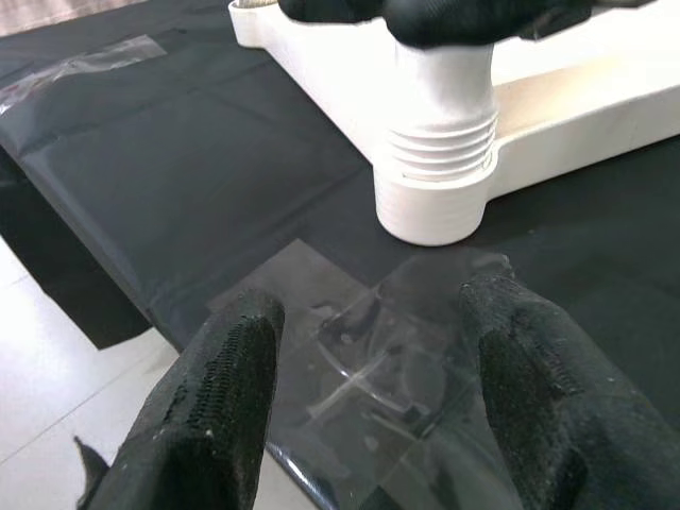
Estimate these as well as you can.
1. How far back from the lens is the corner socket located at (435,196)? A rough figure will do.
I'd estimate 0.20 m.
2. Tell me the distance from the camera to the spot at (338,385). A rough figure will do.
Roughly 0.18 m.
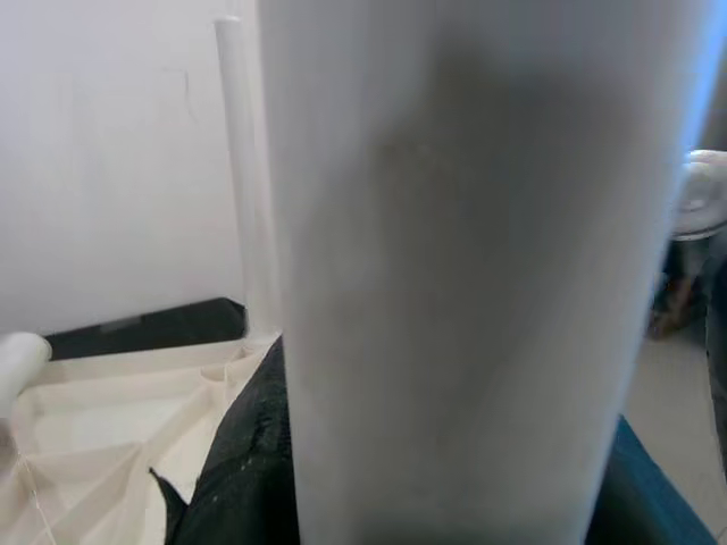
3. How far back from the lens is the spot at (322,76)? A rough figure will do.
I'd estimate 0.05 m.
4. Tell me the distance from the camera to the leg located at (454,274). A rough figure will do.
Roughly 0.05 m.
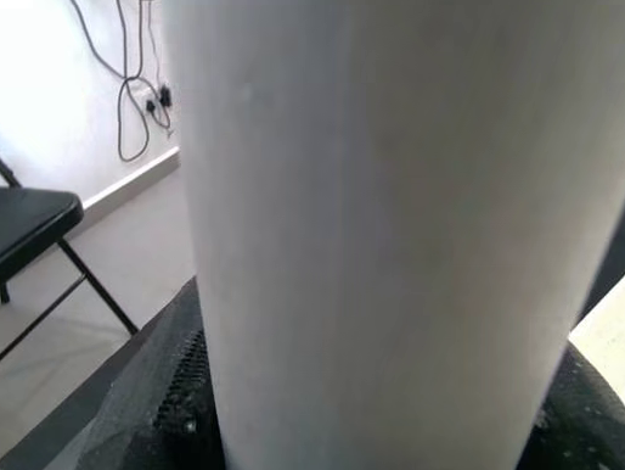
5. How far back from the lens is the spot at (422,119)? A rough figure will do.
I'd estimate 0.05 m.
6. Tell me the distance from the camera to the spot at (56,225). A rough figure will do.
Roughly 0.89 m.
